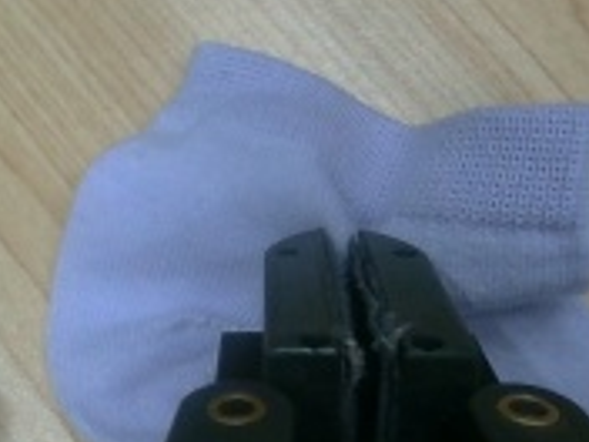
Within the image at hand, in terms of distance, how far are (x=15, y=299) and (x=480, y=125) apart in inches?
2.98

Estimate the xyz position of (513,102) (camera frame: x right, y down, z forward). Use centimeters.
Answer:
(3.7, -2.0, 12.7)

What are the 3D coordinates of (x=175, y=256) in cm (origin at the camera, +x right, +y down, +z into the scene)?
(-1.6, 0.5, 9.8)

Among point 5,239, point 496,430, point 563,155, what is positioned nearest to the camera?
point 496,430

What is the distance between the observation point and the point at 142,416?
0.091 meters

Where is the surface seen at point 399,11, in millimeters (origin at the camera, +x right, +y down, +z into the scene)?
(19, -37, 133)

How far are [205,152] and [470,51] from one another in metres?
0.055

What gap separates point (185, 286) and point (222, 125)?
0.024 meters

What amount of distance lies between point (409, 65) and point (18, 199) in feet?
0.232

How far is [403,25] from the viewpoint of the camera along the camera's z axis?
0.433 ft

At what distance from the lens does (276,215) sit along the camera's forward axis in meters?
0.101

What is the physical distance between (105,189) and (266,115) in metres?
0.026

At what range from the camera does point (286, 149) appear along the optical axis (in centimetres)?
10.3

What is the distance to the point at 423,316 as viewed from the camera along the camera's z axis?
0.264ft

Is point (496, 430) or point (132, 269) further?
point (132, 269)

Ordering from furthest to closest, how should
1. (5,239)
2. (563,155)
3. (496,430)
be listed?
(5,239) > (563,155) > (496,430)

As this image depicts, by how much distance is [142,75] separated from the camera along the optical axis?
0.128 m

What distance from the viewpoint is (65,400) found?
0.336 ft

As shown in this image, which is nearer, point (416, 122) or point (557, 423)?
point (557, 423)

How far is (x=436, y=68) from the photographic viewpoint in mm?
129

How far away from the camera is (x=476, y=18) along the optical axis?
0.133 meters

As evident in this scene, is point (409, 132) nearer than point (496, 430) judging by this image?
No
